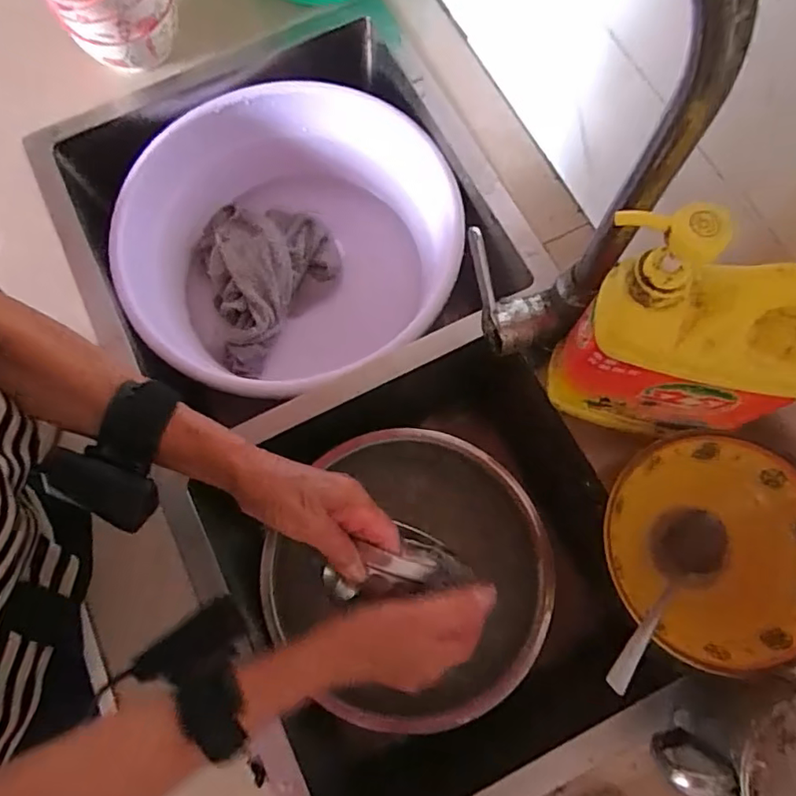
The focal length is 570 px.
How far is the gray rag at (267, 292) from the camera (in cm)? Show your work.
Edges: (256, 210), (256, 378)
True size ≈ 20.6 cm
Apparent size = 378 - 210 = 168 px
Distance from the camera = focal length × true size / apparent size = 570 × 20.6 / 168 = 69.9 cm
